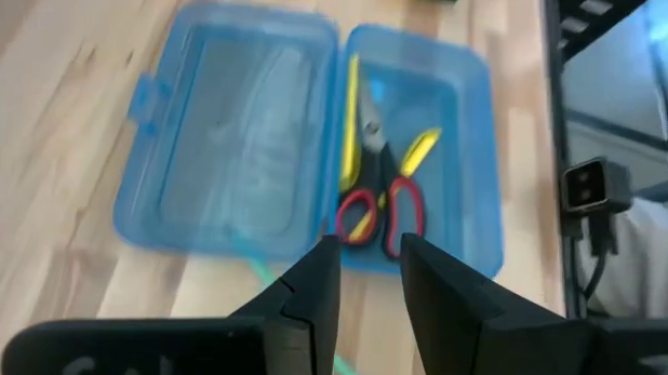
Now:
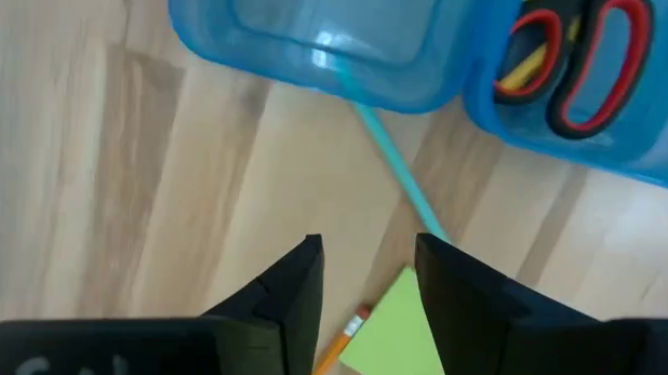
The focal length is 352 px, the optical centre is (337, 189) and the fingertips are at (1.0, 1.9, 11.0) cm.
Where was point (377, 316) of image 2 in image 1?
out of view
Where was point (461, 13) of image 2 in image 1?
[312, 198]
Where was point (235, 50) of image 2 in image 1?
[160, 237]
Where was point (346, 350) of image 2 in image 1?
out of view
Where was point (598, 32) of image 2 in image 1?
[393, 200]
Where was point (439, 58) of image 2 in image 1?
[303, 225]
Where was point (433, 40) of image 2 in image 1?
[296, 215]
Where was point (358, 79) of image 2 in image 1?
[250, 245]
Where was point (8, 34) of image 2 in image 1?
out of view
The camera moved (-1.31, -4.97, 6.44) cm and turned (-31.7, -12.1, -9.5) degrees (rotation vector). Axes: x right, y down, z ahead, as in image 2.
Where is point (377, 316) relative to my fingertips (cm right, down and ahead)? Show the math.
Match in image 1: out of view, so can't triangulate
Estimated depth ≈ 21.4 cm
Right of the camera = (x − centre x) × depth / focal length = (377 − 337) × 21.4 / 352 = 2.4 cm
Down from the camera = (y − centre y) × depth / focal length = (316 − 189) × 21.4 / 352 = 7.7 cm
Offset = (right, down, depth) − fingertips = (2.4, 7.7, 21.4) − (1.0, 1.9, 11.0) = (1.4, 5.8, 10.4) cm
Between the fingers? no
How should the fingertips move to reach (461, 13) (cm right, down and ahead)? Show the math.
Match in image 1: (312, 198)
Lens distortion: small
Corrected for the turn = (312, 198) rotated by (31.7, 12.1, 9.5) degrees = (408, -15)
Shift in x = 408 − 461 = -53 px
Pixels from centre = 408 − 337 = 71 px
Depth = (focal length × move right − pixels from centre × move ahead) / shift = (352 × (-1.31) − 71 × 6.44) / (-53) = (-461.12 − 457.24) / (-53) = -918.36 / (-53) = 17.3 cm
Right of the camera ≈ 6.1 cm
Down from the camera ≈ -8.8 cm
Offset = (right, down, depth) − fingertips = (6.1, -8.8, 17.3) − (1.0, 1.9, 11.0) = (5.1, -10.7, 6.3) cm
Between the fingers? no
